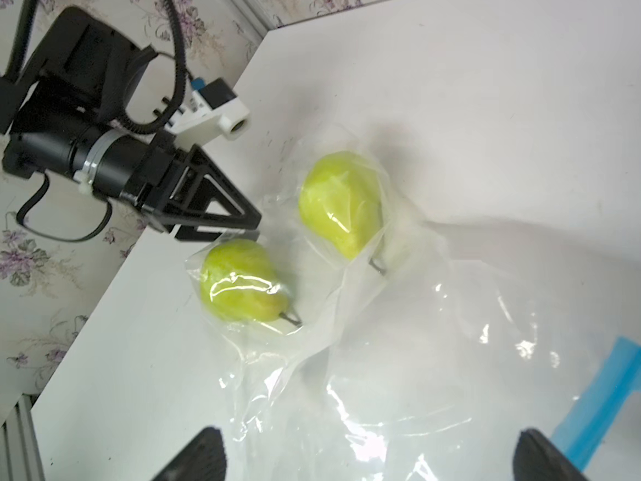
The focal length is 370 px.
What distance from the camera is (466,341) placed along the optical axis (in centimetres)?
23.2

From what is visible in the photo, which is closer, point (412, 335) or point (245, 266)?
point (412, 335)

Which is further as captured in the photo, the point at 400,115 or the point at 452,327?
the point at 400,115

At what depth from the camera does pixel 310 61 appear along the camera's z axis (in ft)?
1.81

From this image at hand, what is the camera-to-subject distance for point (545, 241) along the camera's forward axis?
0.23 m

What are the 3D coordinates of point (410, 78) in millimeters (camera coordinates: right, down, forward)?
(98, -163, 390)

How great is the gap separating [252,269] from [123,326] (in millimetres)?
304

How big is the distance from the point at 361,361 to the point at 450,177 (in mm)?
155

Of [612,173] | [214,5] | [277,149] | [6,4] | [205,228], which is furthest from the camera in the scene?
[214,5]

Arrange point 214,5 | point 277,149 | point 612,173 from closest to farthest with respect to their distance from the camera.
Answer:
point 612,173
point 277,149
point 214,5

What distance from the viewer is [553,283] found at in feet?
0.70

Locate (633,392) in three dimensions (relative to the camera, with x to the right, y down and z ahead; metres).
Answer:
(0.157, 0.071, 0.169)

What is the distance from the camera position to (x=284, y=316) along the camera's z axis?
344 mm

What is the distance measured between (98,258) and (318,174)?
1.702 ft

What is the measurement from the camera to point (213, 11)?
0.71 m

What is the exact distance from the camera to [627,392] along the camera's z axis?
0.560ft

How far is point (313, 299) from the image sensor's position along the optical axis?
0.33m

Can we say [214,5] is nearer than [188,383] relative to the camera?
No

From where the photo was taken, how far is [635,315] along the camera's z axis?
0.18 metres

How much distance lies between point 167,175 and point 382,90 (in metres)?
0.24

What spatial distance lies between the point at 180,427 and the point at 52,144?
25.4 cm

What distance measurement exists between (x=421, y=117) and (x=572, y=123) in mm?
136

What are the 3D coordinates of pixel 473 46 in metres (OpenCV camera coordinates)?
(0.153, -0.179, 0.351)
